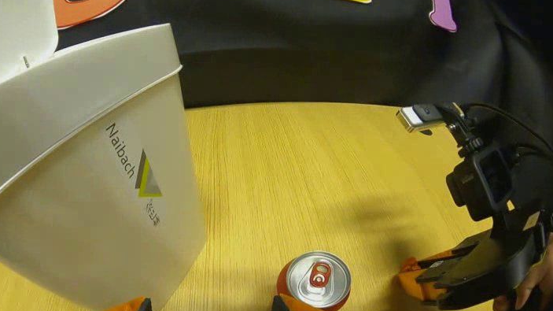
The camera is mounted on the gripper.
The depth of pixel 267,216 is 345 mm.
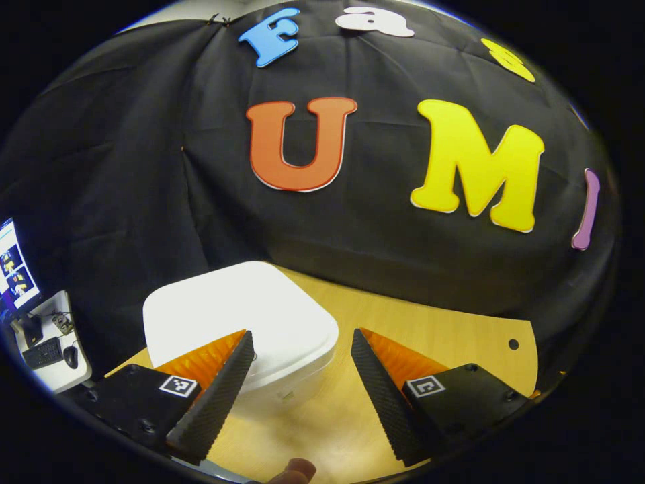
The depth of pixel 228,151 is 531 mm.
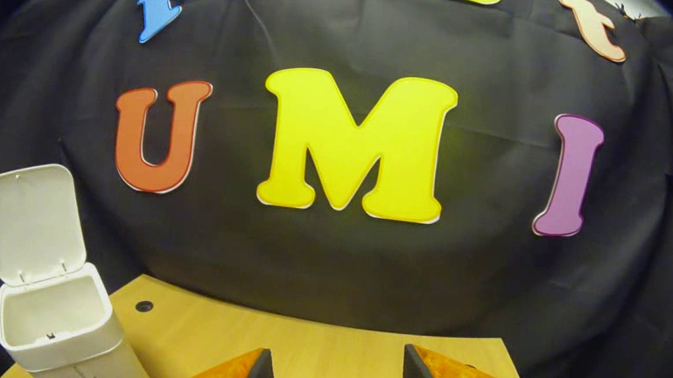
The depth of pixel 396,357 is 528 mm.
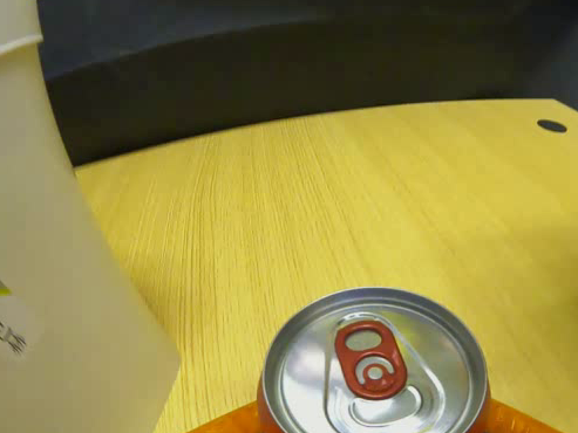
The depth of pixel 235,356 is 245 mm.
